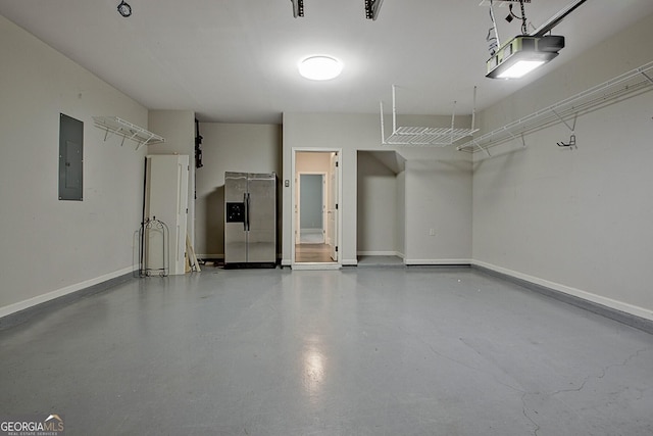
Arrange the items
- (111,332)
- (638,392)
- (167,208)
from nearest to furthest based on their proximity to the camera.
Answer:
1. (638,392)
2. (111,332)
3. (167,208)

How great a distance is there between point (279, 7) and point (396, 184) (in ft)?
14.7

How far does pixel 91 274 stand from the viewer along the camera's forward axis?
3.99 metres

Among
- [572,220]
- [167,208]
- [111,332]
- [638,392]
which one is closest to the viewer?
[638,392]

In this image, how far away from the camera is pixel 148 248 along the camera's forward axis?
5105 mm

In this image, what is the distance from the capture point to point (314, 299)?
3705 millimetres

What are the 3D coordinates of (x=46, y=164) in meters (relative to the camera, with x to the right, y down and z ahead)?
(-2.84, -0.54, 3.27)

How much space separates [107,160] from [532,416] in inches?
201

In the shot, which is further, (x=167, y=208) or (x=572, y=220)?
(x=167, y=208)

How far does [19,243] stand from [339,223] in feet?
13.7

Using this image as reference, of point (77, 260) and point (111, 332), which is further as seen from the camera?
point (77, 260)

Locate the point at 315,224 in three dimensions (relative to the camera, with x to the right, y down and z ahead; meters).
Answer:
(-0.45, 0.26, 13.44)

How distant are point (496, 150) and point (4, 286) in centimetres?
623

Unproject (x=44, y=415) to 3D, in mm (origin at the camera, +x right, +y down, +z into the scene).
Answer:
(-1380, 964, 1575)

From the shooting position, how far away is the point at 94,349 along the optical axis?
2.33 metres

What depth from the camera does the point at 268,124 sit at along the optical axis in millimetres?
6535

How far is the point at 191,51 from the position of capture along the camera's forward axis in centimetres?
347

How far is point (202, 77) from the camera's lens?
4.16 m

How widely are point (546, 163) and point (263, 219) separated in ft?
14.3

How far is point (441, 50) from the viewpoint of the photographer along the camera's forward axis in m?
3.45

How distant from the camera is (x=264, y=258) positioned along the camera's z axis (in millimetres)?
5836

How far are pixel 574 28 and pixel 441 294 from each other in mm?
3016
